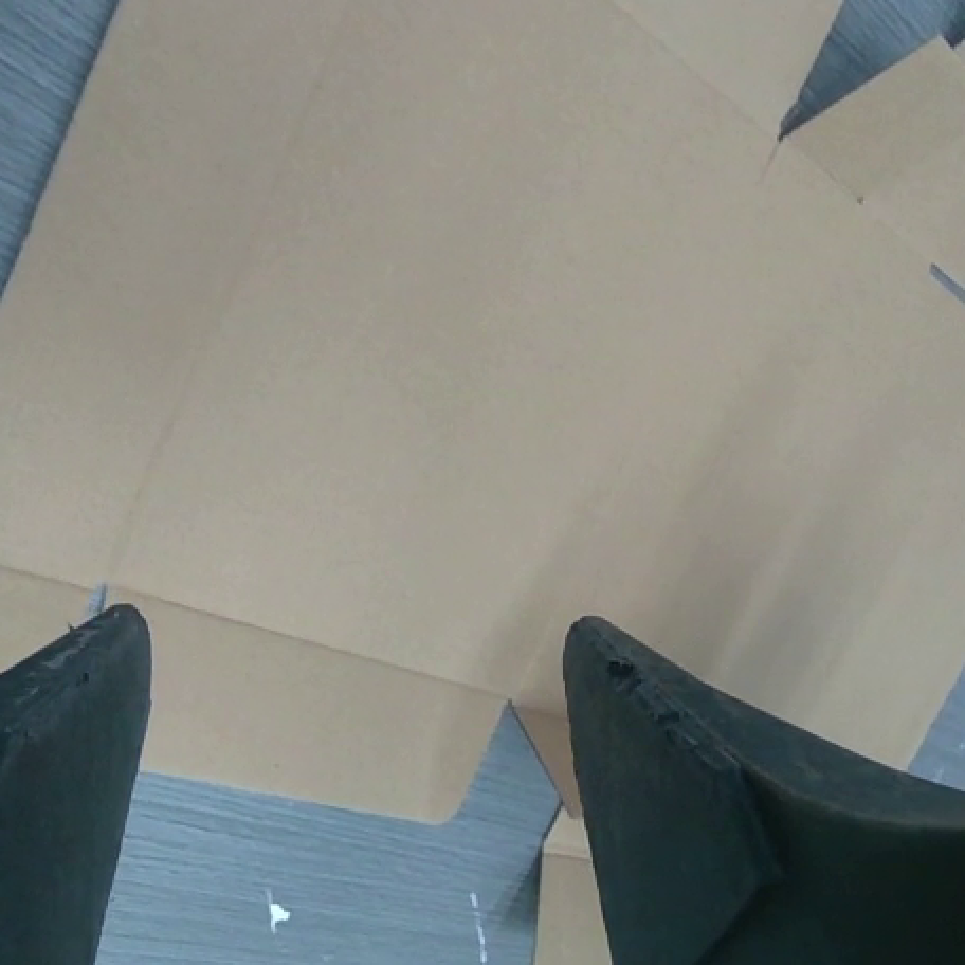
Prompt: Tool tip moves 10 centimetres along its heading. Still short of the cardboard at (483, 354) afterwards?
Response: yes

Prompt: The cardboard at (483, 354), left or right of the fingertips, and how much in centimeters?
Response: right 4.5

